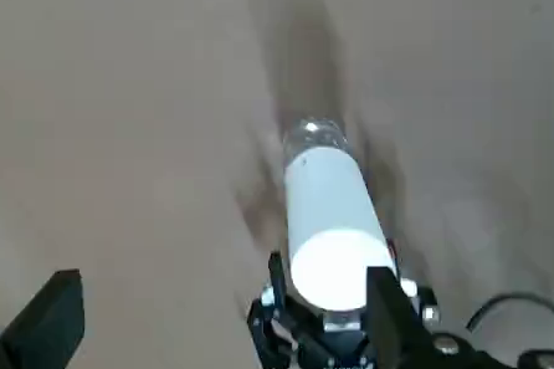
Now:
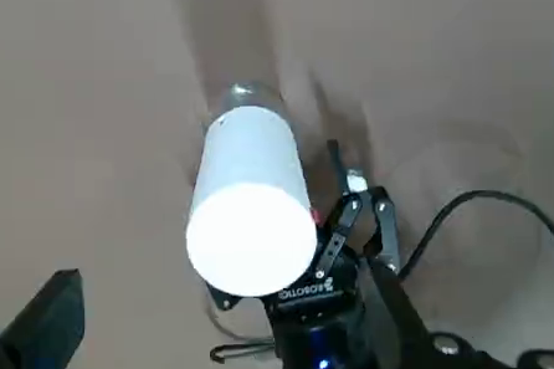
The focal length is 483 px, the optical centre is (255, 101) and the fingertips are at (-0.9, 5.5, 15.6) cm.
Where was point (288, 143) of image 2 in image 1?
[363, 188]
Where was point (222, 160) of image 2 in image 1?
[312, 204]
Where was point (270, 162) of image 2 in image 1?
[352, 209]
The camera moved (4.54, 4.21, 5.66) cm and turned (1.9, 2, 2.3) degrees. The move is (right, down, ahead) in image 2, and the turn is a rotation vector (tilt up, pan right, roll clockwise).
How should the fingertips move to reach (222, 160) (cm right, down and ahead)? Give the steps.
In image 1: (312, 204)
Lens distortion: small
Corrected for the turn = (312, 204) rotated by (-1.9, -2, -2.3) degrees = (300, 218)
Disparity in x = 300 − 222 = 78 px
Pixels from centre = 300 − 255 = 45 px
Depth = (focal length × move right − pixels from centre × move ahead) ÷ disparity = (483 × 4.54 − 45 × 5.66) ÷ 78 = (2192.82 − 254.7) ÷ 78 = 1938.12 ÷ 78 = 24.8 cm
Right of the camera = (x − centre x) × depth ÷ focal length = (222 − 255) × 24.8 ÷ 483 = -1.7 cm
Down from the camera = (y − centre y) × depth ÷ focal length = (160 − 101) × 24.8 ÷ 483 = 3.0 cm
Offset = (right, down, depth) − fingertips = (-1.7, 3.0, 24.8) − (-0.9, 5.5, 15.6) = (-0.8, -2.5, 9.2) cm
Is that point where the fingertips would close? no
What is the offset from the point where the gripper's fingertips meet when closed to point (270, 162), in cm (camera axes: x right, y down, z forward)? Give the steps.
In image 1: (352, 209)
Lens distortion: small
Corrected for the turn = (352, 209) rotated by (-1.9, -2, -2.3) degrees = (340, 222)
Disparity in x = 340 − 270 = 70 px
Pixels from centre = 340 − 255 = 85 px
Depth = (focal length × move right − pixels from centre × move ahead) ÷ disparity = (483 × 4.54 − 85 × 5.66) ÷ 70 = (2192.82 − 481.1) ÷ 70 = 1711.72 ÷ 70 = 24.5 cm
Right of the camera = (x − centre x) × depth ÷ focal length = (270 − 255) × 24.5 ÷ 483 = 0.8 cm
Down from the camera = (y − centre y) × depth ÷ focal length = (162 − 101) × 24.5 ÷ 483 = 3.1 cm
Offset = (right, down, depth) − fingertips = (0.8, 3.1, 24.5) − (-0.9, 5.5, 15.6) = (1.7, -2.4, 8.9) cm
Is that point where the fingertips would close? no
